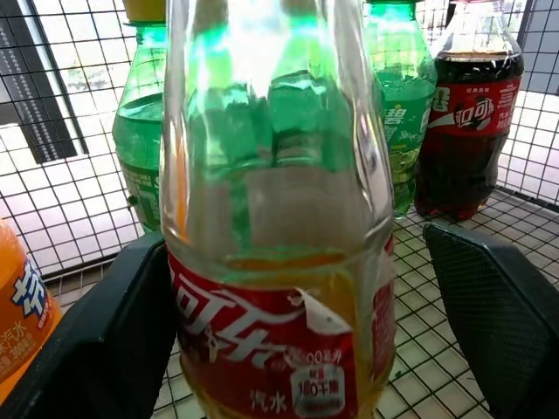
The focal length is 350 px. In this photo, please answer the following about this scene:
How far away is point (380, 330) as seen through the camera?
67mm

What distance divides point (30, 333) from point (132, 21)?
0.410 ft

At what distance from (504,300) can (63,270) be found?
26.1 cm

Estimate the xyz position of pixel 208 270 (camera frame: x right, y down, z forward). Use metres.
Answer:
(-0.013, 0.011, 0.061)

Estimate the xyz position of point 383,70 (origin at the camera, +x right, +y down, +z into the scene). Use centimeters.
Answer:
(6.1, -8.3, 20.3)

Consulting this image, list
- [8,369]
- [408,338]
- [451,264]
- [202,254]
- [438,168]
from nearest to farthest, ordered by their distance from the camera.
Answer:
[202,254] → [451,264] → [8,369] → [408,338] → [438,168]

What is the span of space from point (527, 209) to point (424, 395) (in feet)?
0.647

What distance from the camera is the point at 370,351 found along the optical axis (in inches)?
2.60

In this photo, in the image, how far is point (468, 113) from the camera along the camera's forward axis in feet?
0.727

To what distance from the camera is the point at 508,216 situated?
265 millimetres

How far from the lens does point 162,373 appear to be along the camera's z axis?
0.077 m

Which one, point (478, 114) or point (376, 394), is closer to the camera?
point (376, 394)

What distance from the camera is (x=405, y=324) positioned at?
7.33 inches

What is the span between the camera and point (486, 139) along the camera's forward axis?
22.8cm

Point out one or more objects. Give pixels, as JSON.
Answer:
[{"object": "glass bottle", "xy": [279, 261]}]

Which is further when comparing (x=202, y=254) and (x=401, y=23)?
(x=401, y=23)

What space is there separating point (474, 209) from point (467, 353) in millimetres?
214

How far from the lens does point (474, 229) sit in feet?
0.843
